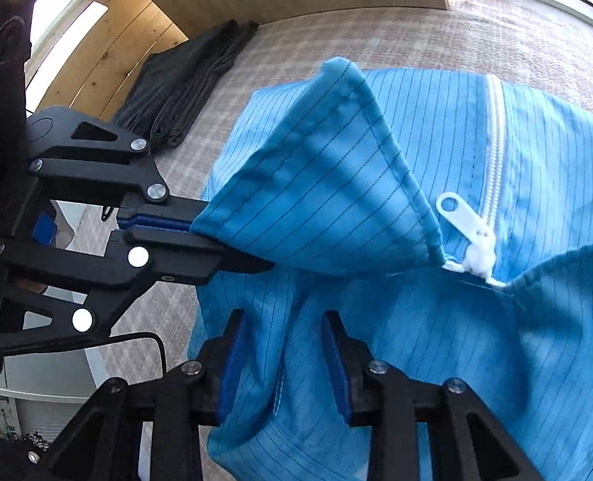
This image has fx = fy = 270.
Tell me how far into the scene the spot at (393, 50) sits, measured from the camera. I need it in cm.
That's 17 centimetres.
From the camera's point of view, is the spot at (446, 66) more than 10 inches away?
no
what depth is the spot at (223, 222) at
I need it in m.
About 0.08 metres.
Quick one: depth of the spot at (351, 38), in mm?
Approximately 204 millimetres.
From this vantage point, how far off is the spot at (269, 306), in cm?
Close to 12 centimetres.
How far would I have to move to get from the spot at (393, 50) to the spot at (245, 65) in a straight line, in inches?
8 inches or so.
